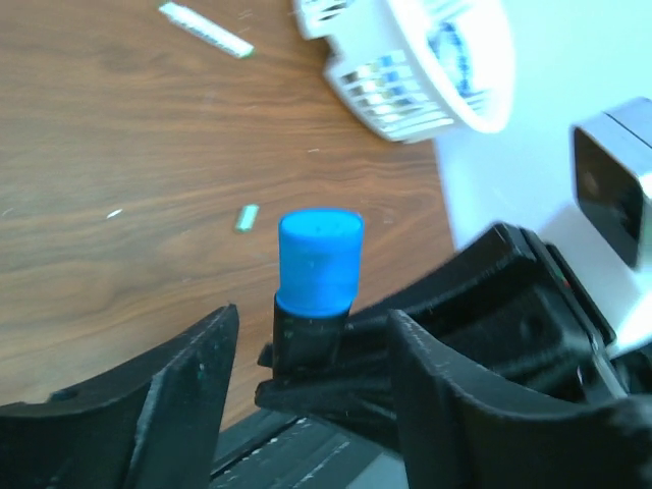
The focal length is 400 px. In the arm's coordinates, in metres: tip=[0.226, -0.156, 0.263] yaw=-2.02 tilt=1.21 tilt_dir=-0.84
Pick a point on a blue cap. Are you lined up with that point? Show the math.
Blue cap: pixel (320, 239)
Spot straight below the gripper: (310, 313)
Gap right in the image ≈ -0.020 m, after correcting for the viewing angle (in raw pixels, the point is right of the landing spot)
Gap up in the image ≈ 0.020 m
Image right, in the arm's axes = (cos(yaw), sin(yaw)) = (cos(-2.02), sin(-2.02)) = (-0.434, -0.901)
Image up, in the arm's axes = (-sin(yaw), cos(yaw)) = (0.901, -0.434)
Move = gap right * image right + gap up * image up = -0.020 * (-0.434, -0.901) + 0.020 * (0.901, -0.434) = (0.027, 0.009) m
New position = tip + move = (0.226, -0.156) + (0.027, 0.009) = (0.253, -0.147) m
Distance to move = sqrt(0.027^2 + 0.009^2) = 0.028 m
Lined up (within 0.02 m)? 0.028 >= 0.02, so no
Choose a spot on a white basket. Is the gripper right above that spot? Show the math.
White basket: pixel (422, 68)
Spot straight below the gripper: (310, 313)
Gap right in the image ≈ 0.279 m
Gap up in the image ≈ 0.305 m
Image right, in the arm's axes = (cos(yaw), sin(yaw)) = (cos(-2.02), sin(-2.02)) = (-0.434, -0.901)
Image up, in the arm's axes = (-sin(yaw), cos(yaw)) = (0.901, -0.434)
Move = gap right * image right + gap up * image up = 0.279 * (-0.434, -0.901) + 0.305 * (0.901, -0.434) = (0.154, -0.384) m
New position = tip + move = (0.226, -0.156) + (0.154, -0.384) = (0.380, -0.540) m
Distance to move = sqrt(0.154^2 + (-0.384)^2) = 0.414 m
Lined up (within 0.02 m)? 0.414 >= 0.02, so no
